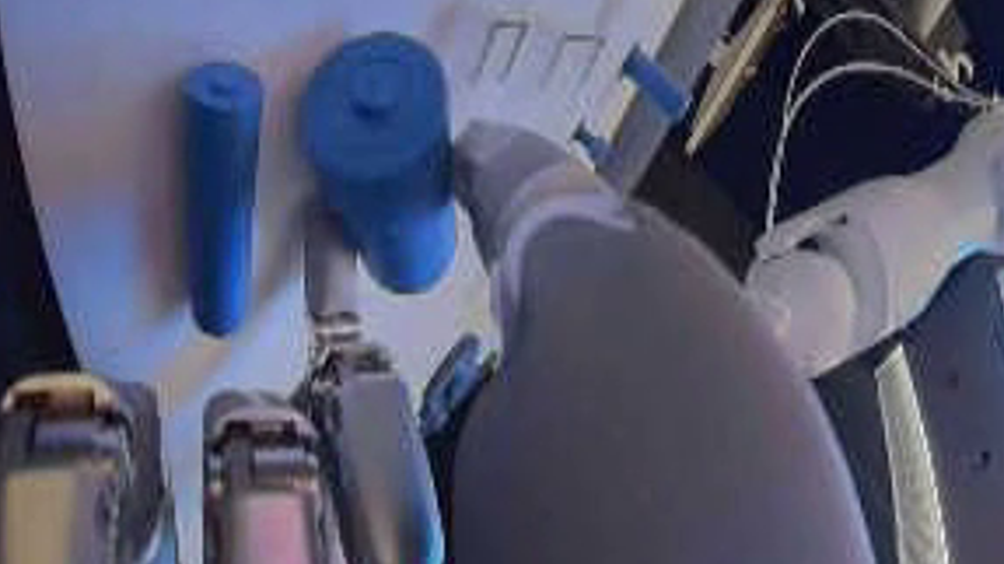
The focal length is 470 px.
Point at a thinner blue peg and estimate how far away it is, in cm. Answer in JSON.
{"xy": [215, 194], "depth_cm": 8.2}
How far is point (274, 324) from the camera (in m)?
0.15
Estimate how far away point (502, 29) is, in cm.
12.7
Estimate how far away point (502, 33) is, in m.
0.13
